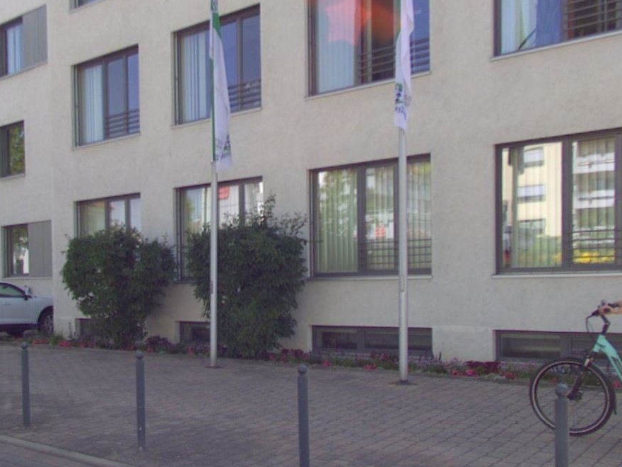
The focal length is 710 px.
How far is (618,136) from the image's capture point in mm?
10854

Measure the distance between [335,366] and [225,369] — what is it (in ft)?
5.99

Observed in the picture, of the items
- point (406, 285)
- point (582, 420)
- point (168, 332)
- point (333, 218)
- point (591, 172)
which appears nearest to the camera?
point (582, 420)

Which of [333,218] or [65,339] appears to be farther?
[65,339]

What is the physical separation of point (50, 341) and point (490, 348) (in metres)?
9.58

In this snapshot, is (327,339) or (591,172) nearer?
(591,172)

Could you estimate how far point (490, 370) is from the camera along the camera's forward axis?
10331mm

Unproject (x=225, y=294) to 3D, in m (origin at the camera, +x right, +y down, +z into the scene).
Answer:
(-1.45, 1.01, 11.90)

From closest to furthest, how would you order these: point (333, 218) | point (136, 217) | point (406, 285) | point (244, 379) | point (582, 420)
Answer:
point (582, 420) → point (244, 379) → point (406, 285) → point (333, 218) → point (136, 217)

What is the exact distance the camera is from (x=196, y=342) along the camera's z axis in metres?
15.9

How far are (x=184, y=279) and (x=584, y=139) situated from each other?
26.0 ft

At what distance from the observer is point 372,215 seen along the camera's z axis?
13.0m

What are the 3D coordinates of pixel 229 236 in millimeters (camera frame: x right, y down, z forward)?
(-1375, 50, 11774)

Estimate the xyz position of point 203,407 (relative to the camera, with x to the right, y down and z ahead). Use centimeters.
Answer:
(-129, 203, 824)

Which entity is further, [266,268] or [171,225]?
[171,225]

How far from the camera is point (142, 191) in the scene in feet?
50.5

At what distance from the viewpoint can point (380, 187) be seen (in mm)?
12954

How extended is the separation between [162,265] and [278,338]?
3.41 m

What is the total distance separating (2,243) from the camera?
22618 millimetres

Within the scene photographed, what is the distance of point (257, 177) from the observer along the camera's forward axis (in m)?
14.0

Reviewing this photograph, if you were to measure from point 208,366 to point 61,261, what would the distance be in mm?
7078

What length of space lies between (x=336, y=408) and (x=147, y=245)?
8215mm

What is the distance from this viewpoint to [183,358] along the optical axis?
12611 mm
